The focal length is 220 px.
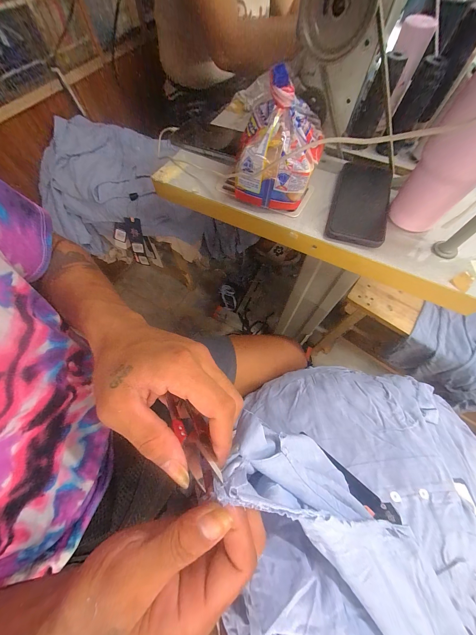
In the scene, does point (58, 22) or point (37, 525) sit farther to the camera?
point (58, 22)

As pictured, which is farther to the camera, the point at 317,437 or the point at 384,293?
the point at 384,293

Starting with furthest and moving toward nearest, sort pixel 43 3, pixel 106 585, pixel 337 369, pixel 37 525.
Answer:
pixel 43 3 > pixel 337 369 > pixel 37 525 > pixel 106 585

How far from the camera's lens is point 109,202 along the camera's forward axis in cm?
66.0

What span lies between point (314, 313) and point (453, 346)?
329mm

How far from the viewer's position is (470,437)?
355 millimetres

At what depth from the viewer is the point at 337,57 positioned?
11.89 inches

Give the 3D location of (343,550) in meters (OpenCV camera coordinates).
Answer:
(0.100, 0.221, 0.211)

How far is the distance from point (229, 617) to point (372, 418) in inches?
12.51

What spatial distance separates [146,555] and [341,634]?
217 millimetres

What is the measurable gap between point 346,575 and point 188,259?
82.3cm

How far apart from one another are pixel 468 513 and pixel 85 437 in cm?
49.6

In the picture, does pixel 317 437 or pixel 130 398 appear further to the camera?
pixel 317 437

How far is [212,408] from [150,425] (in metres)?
0.044

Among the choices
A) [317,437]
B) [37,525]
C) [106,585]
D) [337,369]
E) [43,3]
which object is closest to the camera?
[106,585]

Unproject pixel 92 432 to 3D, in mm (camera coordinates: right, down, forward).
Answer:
(-181, 143, 277)

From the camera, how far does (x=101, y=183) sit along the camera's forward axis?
2.134 ft

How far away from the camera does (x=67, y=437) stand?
248 mm

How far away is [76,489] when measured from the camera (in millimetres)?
250

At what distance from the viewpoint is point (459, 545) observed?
27.0 centimetres

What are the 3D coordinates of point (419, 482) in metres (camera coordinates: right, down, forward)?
(0.246, 0.223, 0.300)

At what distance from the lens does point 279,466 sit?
0.230 m

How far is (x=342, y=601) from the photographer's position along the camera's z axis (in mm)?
212
